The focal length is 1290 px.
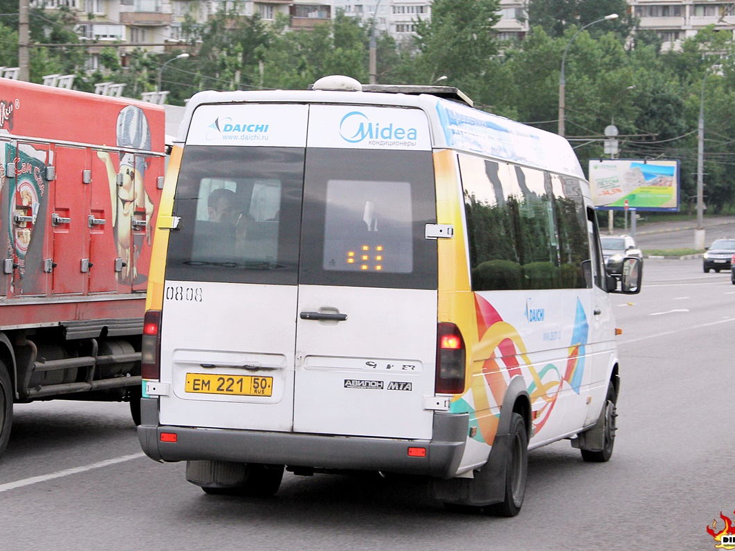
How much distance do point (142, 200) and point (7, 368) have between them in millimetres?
2437

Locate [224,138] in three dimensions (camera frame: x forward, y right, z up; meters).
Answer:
(7.38, -0.81, 0.78)

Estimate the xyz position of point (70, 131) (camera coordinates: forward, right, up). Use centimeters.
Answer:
(1051, -241, 117)

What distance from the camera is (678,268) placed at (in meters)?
62.9

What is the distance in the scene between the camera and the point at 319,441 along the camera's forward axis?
277 inches

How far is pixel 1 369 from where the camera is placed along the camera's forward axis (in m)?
9.50

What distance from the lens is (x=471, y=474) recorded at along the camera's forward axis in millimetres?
7337

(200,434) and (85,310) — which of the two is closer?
(200,434)

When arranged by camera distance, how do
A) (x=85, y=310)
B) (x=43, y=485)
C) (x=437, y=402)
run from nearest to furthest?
1. (x=437, y=402)
2. (x=43, y=485)
3. (x=85, y=310)

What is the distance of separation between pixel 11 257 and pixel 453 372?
419 cm

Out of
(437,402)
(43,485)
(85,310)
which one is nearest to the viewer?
(437,402)

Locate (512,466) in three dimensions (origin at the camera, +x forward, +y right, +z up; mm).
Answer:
(7928, 892, -1173)

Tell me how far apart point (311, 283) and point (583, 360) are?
308 cm

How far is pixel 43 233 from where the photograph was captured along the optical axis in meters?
10.1

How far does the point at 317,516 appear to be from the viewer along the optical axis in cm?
774

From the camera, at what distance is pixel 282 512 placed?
7.85 m

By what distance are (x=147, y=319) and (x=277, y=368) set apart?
0.83 m

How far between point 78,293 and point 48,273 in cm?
48

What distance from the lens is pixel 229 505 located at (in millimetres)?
7975

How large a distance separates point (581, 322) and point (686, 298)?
94.7ft

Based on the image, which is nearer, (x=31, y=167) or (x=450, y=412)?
(x=450, y=412)

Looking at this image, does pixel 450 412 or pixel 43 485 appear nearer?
pixel 450 412

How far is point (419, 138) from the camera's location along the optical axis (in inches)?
282
